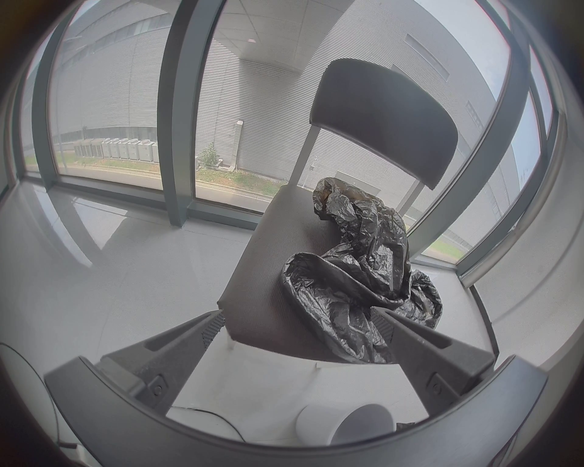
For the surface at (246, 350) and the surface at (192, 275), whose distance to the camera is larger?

That would be the surface at (192, 275).

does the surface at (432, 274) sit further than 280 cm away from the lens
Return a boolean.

False

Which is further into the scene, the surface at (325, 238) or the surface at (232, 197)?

The surface at (232, 197) is the farther one.

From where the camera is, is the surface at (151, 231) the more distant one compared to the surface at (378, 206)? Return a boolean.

True

